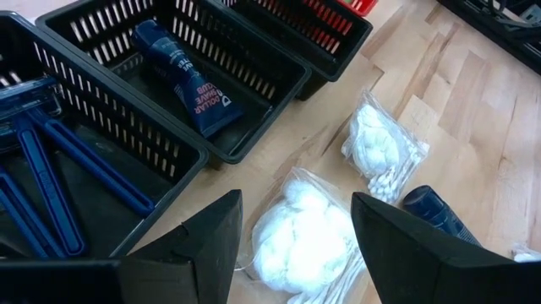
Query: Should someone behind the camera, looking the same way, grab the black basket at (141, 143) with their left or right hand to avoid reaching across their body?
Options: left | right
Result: left
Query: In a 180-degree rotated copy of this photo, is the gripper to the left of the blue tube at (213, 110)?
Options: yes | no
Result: yes
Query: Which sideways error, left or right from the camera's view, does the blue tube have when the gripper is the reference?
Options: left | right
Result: left
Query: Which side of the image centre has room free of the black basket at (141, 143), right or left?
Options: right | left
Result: right
